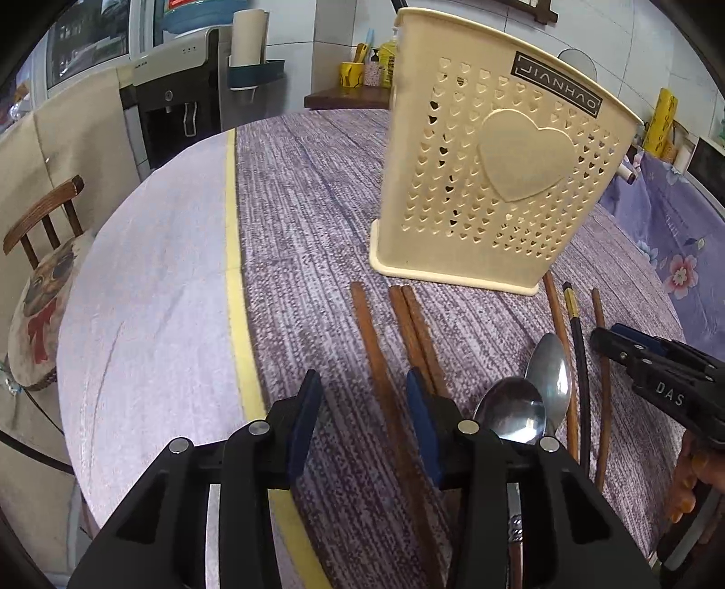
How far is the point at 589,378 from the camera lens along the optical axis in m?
0.139

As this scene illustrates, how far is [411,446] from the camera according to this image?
0.112 meters

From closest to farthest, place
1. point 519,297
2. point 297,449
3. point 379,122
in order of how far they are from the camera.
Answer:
point 297,449 → point 519,297 → point 379,122

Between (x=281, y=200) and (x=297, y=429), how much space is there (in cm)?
19.8

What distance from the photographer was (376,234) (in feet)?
0.634

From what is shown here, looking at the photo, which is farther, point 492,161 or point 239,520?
point 492,161

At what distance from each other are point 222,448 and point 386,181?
5.41 inches

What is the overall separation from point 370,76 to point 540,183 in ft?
3.297

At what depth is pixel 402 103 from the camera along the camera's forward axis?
96mm

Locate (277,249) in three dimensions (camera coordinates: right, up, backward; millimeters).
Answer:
(-59, 37, -182)

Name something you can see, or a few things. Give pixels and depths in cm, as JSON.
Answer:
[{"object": "cream plastic utensil holder", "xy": [493, 172], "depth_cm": 11.4}]

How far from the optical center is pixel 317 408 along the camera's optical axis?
10.8 cm

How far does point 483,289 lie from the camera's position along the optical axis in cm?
17.9

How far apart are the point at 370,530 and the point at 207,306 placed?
14.5cm

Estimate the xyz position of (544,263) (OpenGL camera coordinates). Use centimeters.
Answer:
(12.3, 2.8, -15.8)

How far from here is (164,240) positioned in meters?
0.179

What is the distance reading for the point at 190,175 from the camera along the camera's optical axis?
0.247 metres

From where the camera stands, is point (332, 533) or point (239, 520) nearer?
point (239, 520)
